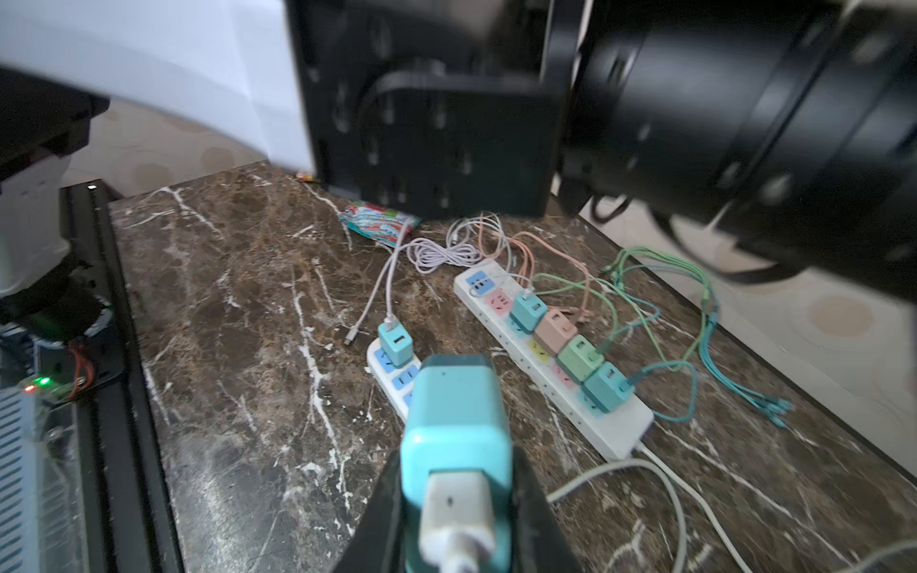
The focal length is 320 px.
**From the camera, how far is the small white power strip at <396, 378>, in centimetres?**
38.3 centimetres

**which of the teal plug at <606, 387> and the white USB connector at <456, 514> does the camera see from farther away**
the teal plug

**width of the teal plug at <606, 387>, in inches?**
1.8 inches

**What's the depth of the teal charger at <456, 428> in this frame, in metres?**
0.073 metres

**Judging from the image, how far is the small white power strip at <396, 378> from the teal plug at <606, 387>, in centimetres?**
24.1 centimetres

